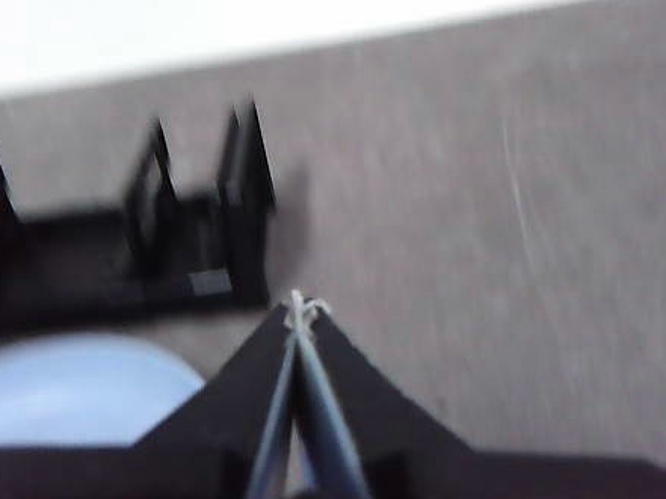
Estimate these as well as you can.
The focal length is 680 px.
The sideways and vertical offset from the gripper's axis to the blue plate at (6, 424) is 5.7 inches left and 6.3 inches down.
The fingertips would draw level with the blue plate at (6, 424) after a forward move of 6.2 inches.
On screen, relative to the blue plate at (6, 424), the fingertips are higher.
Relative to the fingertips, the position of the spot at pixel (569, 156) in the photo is higher.
